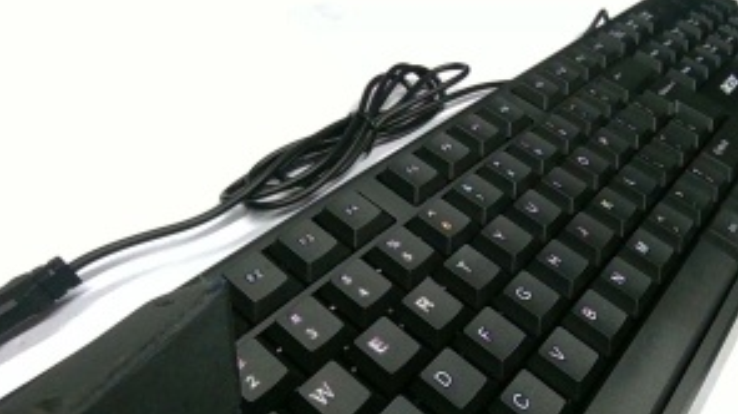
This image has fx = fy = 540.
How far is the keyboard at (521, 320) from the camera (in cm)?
16.3
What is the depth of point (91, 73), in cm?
23.3
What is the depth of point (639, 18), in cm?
30.3
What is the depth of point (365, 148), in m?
0.217
